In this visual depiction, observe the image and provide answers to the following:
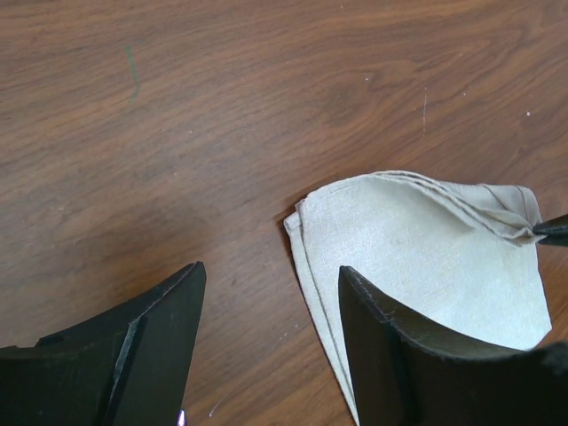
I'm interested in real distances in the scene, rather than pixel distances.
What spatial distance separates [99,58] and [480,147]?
0.333 metres

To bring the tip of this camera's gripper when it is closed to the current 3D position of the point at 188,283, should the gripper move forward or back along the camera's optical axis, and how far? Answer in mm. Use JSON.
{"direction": "back", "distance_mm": 24}

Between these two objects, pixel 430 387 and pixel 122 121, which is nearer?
pixel 430 387

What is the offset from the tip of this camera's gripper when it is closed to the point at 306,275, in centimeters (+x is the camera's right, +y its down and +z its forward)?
(2.0, 1.9, 10.4)

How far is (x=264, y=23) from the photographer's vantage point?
0.789 feet

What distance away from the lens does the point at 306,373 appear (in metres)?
0.254

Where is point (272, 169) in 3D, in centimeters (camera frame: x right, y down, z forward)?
(-1.2, -3.2, 24.3)

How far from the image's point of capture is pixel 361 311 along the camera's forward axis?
0.104m

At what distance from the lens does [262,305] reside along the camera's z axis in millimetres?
239

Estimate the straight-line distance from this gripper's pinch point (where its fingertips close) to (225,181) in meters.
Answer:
0.099

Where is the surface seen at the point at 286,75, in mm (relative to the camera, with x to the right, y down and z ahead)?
(-3, -101, 248)

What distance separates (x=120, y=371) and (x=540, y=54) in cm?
49.9

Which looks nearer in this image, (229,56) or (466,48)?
(229,56)

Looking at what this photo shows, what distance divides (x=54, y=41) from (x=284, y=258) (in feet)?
0.613

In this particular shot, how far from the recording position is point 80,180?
192mm

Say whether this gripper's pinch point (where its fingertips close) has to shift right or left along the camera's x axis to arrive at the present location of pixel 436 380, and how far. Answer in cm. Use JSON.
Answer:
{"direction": "right", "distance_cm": 3.1}

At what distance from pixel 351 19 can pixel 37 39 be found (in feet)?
0.701

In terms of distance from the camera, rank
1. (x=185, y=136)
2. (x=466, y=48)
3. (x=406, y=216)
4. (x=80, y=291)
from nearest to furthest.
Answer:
1. (x=80, y=291)
2. (x=185, y=136)
3. (x=406, y=216)
4. (x=466, y=48)

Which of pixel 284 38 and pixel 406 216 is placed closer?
pixel 284 38

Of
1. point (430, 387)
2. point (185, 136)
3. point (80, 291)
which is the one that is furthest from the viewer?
point (185, 136)

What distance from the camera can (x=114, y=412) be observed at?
0.071 m

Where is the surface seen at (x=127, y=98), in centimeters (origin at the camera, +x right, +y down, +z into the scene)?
(-9.6, -7.0, 20.3)

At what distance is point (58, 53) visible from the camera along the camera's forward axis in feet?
0.614

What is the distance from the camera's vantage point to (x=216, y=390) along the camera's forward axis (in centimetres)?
22.5

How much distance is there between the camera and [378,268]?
0.282 m

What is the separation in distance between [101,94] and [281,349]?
200 mm

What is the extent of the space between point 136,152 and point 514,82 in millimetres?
384
